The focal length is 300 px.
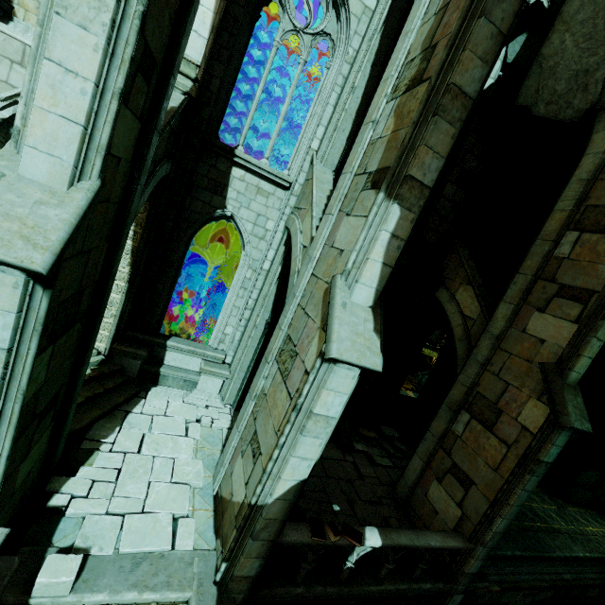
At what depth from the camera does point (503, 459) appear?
7254 mm

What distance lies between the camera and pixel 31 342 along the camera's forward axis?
346 centimetres

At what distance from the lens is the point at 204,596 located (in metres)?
5.22

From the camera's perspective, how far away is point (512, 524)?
10.6m

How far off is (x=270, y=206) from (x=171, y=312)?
9843 mm

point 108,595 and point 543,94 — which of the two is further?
point 543,94

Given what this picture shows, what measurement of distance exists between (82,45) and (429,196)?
458 cm

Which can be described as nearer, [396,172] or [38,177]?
[38,177]

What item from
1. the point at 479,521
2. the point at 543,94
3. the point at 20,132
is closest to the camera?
the point at 20,132

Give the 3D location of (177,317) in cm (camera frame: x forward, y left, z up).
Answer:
(1638, 678, -79)

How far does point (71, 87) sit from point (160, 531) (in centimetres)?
715

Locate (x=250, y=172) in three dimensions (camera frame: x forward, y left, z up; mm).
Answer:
(9000, 1561, 3867)

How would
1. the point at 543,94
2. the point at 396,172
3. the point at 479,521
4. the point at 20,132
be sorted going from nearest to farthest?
the point at 20,132 < the point at 396,172 < the point at 479,521 < the point at 543,94

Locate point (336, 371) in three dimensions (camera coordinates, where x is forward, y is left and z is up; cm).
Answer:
(450, -50, -102)

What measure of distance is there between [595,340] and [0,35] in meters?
14.5

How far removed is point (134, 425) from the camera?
8008 mm

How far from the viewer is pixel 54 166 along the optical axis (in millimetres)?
3230

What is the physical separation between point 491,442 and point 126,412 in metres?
9.65

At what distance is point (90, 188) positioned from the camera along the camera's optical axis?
346 centimetres

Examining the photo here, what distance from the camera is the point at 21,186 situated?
3139 mm

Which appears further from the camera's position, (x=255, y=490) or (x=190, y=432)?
(x=190, y=432)

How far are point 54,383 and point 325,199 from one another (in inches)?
268

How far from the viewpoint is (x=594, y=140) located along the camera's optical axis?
7.63 m
